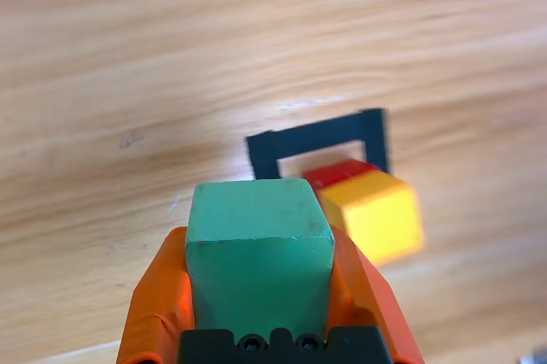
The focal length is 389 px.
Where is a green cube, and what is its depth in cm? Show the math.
Pixel: (259, 259)
Endpoints: (187, 261), (333, 258)
Span in pixels = sqrt((333 - 187)^2 + (261 - 258)^2) = 146 px
Real span: about 4.1 cm
Depth = focal length * real span / span in pixels = 389 * 4.1 / 146 = 10.9 cm
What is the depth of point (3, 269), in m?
0.275
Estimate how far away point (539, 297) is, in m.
0.334
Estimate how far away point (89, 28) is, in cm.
24.1
